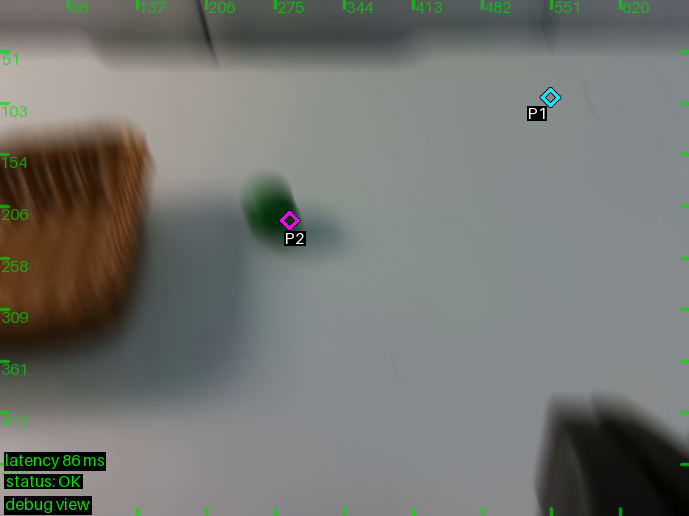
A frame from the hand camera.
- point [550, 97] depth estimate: 66.1cm
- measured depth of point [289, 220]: 54.2cm
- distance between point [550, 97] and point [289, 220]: 30.9cm
